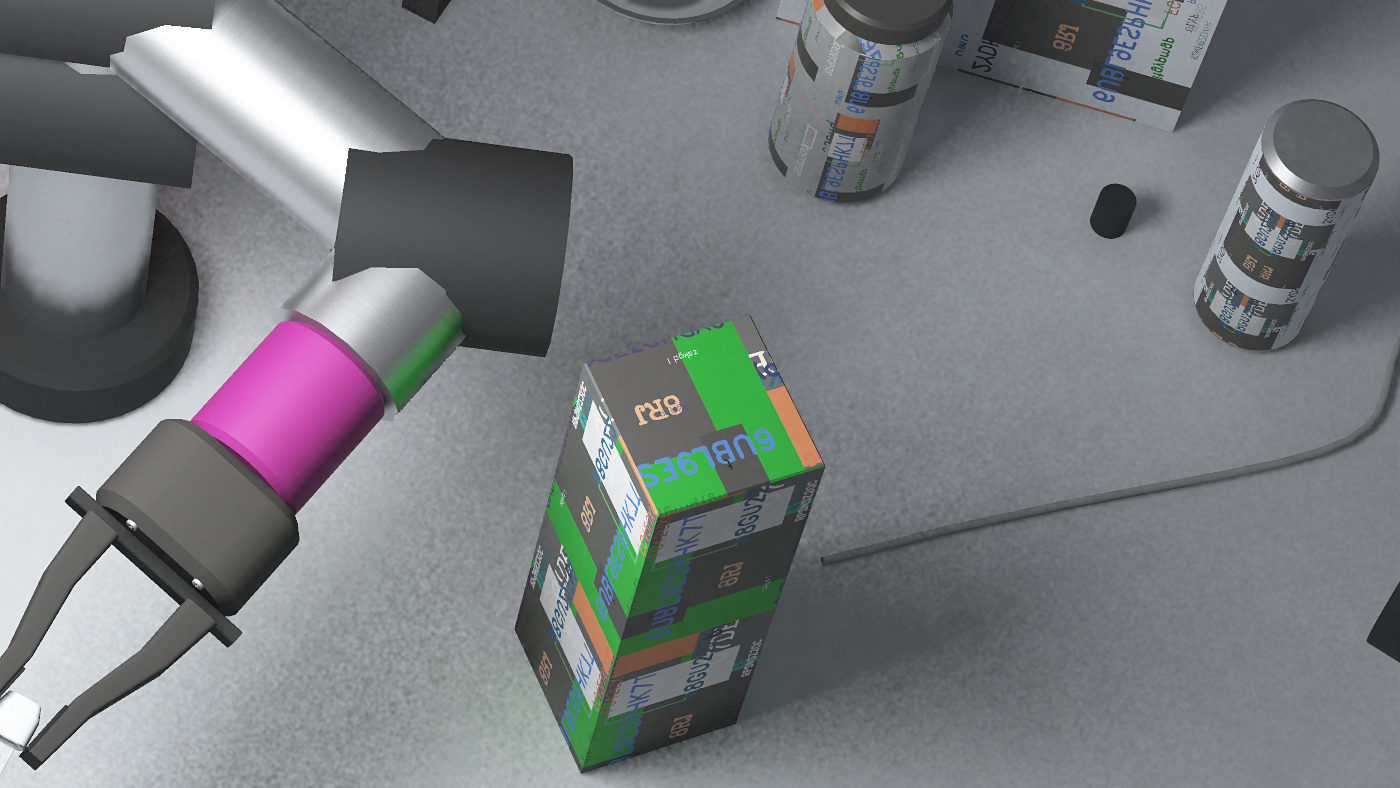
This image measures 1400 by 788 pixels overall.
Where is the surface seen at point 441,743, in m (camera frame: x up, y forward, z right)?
(-0.148, 2.170, -0.109)

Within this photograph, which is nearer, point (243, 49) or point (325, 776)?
point (243, 49)

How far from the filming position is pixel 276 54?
2023mm

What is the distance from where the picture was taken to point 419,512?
222.7 centimetres

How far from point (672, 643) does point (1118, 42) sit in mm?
418

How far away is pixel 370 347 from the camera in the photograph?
2002 millimetres

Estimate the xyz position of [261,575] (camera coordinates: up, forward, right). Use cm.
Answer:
(-7.0, 198.9, -17.0)

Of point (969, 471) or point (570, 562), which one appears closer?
point (570, 562)

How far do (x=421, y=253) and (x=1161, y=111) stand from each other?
50.0 cm

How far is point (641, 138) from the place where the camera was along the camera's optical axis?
234.8 cm

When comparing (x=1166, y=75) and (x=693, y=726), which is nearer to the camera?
(x=693, y=726)

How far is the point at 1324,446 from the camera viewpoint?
91.10 inches

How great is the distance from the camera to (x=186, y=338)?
7.291ft

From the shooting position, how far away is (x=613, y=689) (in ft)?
6.925

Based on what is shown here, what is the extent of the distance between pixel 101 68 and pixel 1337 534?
611 millimetres

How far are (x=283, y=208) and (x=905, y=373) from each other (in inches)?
14.59

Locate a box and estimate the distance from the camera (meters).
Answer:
(666, 541), 2.010 meters

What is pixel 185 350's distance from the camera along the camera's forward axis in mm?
2232
